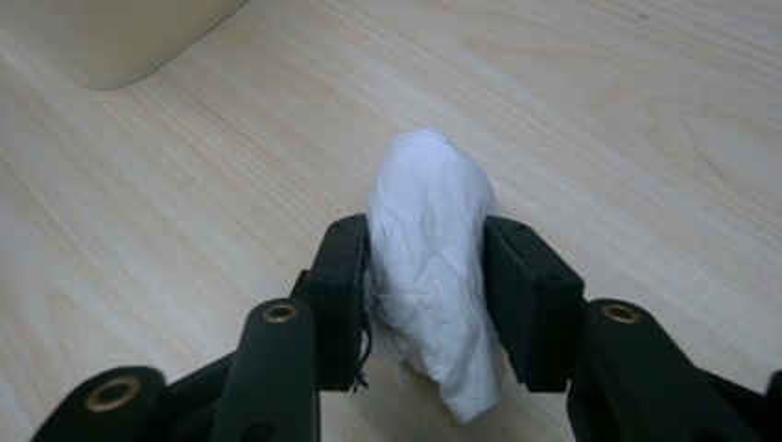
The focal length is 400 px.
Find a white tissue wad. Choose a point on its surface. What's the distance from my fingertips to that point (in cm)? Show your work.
Where the fingertips would meet: at (422, 244), depth ≈ 11.2 cm
White tissue wad: at (432, 201), depth ≈ 9.4 cm
Forward = object depth - fingertip depth = 9.4 - 11.2 = -1.8 cm
Right of the fingertips ≈ 0.1 cm
Down from the fingertips ≈ -1.1 cm
Distance = √(forward² + right² + down²) = √((-1.8)² + 0.1² + (-1.1)²) = 2.1 cm
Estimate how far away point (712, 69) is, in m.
0.156
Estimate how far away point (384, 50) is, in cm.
17.2
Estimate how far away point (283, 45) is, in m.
0.177
